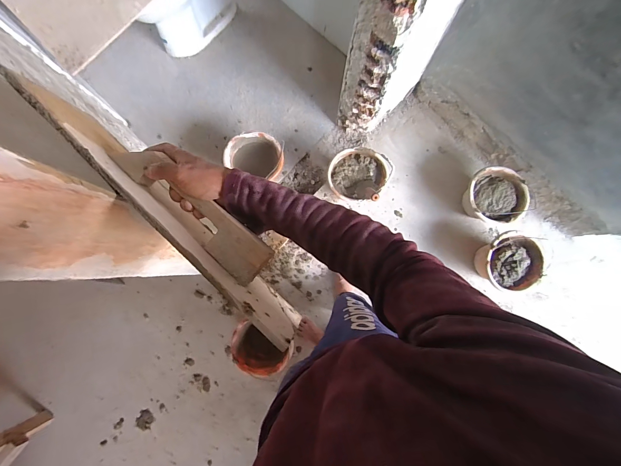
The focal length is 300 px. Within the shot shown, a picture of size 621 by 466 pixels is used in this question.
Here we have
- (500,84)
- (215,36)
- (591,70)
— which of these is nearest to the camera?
(591,70)

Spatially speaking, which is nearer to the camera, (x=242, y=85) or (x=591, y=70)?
(x=591, y=70)

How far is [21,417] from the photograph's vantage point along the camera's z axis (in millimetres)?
1300

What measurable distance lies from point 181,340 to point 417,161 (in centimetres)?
136.3

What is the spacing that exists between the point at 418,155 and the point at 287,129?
25.63 inches

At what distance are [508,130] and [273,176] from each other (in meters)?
0.992

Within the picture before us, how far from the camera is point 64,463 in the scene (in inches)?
47.38

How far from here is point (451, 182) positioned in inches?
54.34

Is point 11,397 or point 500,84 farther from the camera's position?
point 11,397

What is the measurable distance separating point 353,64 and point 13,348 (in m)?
1.814

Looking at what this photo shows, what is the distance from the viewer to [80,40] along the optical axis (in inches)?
42.38

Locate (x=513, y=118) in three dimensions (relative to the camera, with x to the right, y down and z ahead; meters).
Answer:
(0.781, -0.441, 1.138)

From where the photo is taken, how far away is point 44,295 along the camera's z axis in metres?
1.346

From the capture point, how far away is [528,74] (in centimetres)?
96.2

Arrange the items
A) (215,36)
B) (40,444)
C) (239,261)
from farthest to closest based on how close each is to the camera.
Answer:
1. (215,36)
2. (40,444)
3. (239,261)

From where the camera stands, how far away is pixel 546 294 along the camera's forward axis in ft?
4.456

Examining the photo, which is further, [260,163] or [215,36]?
[215,36]

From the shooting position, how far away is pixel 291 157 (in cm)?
147.1

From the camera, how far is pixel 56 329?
4.321ft

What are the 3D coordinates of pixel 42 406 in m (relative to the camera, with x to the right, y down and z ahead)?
(-1.138, 0.738, 1.258)

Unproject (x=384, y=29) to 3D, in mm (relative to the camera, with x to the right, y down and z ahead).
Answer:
(197, -541, 786)

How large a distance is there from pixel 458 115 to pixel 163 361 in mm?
1694

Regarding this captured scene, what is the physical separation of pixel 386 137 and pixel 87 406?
5.881ft
